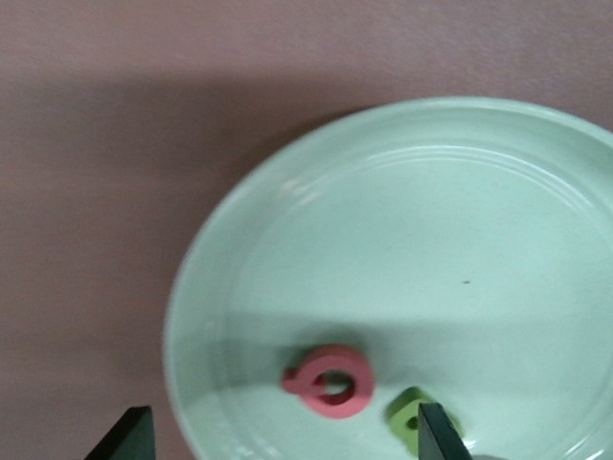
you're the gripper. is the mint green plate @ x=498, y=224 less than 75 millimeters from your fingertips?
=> nope
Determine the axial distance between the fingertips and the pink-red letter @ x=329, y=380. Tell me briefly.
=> Around 25 millimeters forward.
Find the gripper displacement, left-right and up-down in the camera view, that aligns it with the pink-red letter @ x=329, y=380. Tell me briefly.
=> 17 millimeters to the right and 2 millimeters up to line up with the pink-red letter @ x=329, y=380.
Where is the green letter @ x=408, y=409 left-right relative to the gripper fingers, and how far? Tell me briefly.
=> From here, 50 millimeters to the right.
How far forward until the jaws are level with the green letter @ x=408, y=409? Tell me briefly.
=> The green letter @ x=408, y=409: 22 millimeters.
